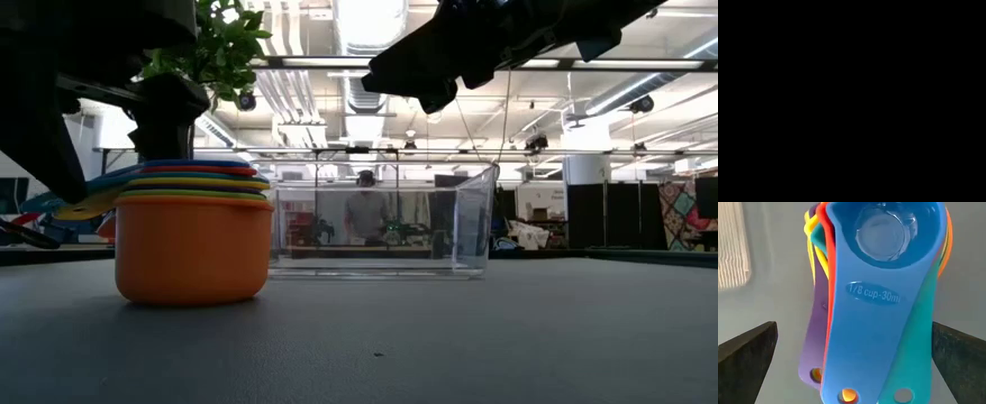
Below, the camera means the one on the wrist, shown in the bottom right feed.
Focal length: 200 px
measured fingertip distance to the small blue cup seen at [884, 239] (centimeters): 5.0
